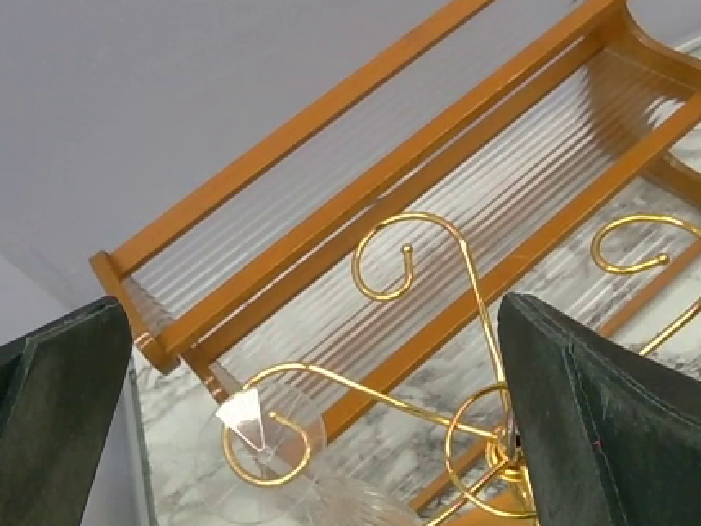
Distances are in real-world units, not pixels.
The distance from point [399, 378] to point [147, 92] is 0.364 meters.
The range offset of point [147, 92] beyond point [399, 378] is 0.131 meters.
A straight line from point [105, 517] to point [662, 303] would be 0.576 meters long.
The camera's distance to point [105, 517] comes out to 0.632 meters.
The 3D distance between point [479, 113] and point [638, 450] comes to 0.360 meters.
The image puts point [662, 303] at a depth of 0.613 meters.
